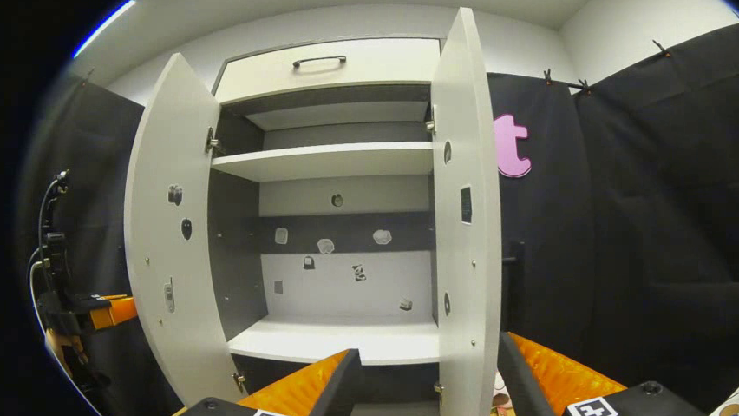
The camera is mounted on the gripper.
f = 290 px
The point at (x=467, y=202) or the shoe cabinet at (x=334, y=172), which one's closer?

point at (x=467, y=202)

